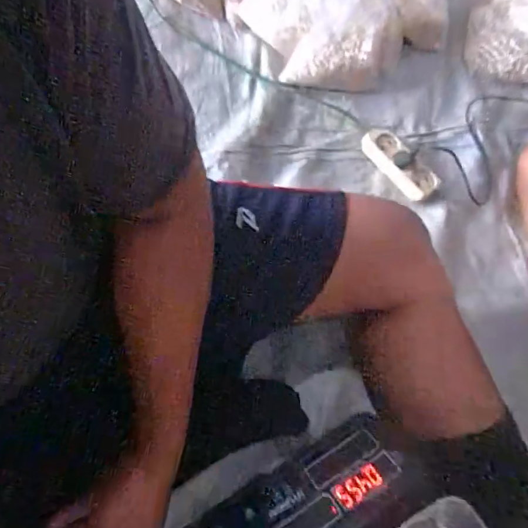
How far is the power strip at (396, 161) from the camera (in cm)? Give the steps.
Opposite edges: (367, 132), (431, 196)
Actual size ~ 14.6 cm
Size in pixels = sqrt((431 - 367)**2 + (196 - 132)**2) = 91 px
Focal length ~ 420 px
Distance from the camera = focal length * actual size / size in pixels = 420 * 14.6 / 91 = 67.4 cm
